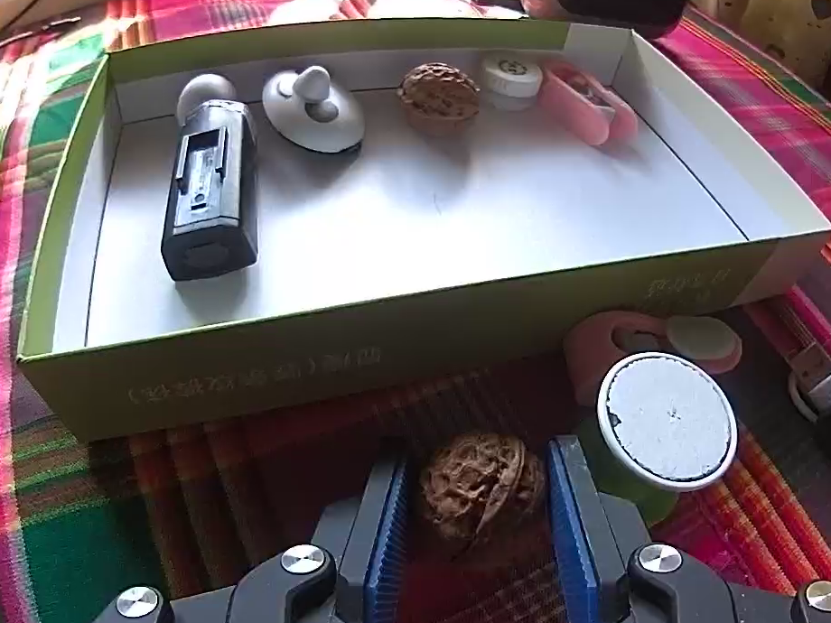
If the white round gadget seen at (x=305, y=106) is towed to the right on screen, is it being pulled toward the walnut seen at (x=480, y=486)? yes
A tight bounding box around the white round gadget must grow to also include the walnut. Which side edge has to be pushed outward, the left or right one? right
If someone said the walnut is nearer the camera than the white round gadget, would they be right or wrong? right
